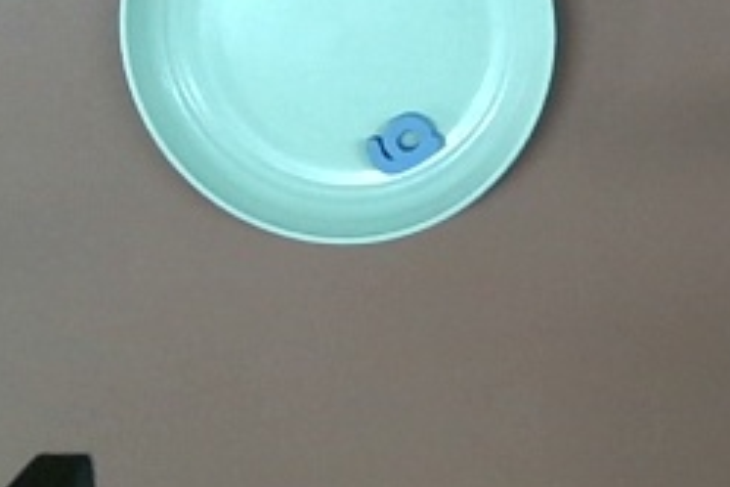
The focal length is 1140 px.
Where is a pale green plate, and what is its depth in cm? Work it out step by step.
Pixel: (335, 22)
Edges: (121, 27), (552, 27)
Size in the image = 552 - 121 = 431 px
Physical size ~ 19.8 cm
Distance = focal length * physical size / size in the image = 1140 * 19.8 / 431 = 52.4 cm
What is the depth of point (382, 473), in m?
0.592
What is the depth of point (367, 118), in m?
0.547
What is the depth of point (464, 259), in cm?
56.7
